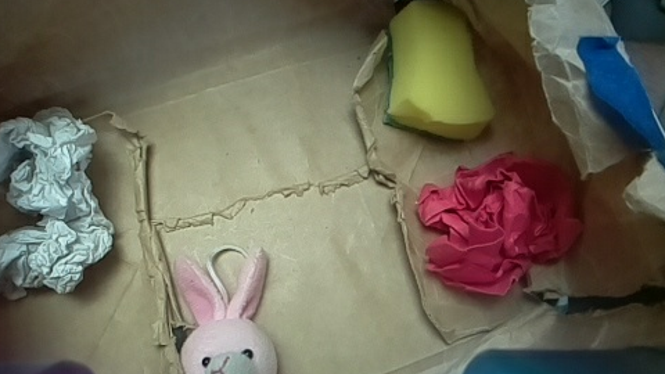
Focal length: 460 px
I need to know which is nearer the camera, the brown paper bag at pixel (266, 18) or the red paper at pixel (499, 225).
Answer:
The red paper, by the look of it.
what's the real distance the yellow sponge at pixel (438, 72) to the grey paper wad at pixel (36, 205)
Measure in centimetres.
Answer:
Best guess: 17.0 centimetres.
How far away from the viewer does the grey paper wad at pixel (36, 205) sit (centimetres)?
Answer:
Roughly 16.6 centimetres from the viewpoint.
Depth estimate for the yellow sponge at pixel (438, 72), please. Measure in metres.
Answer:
0.192 metres from the camera.
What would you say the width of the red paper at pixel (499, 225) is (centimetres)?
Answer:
I'd say 5.5 centimetres.
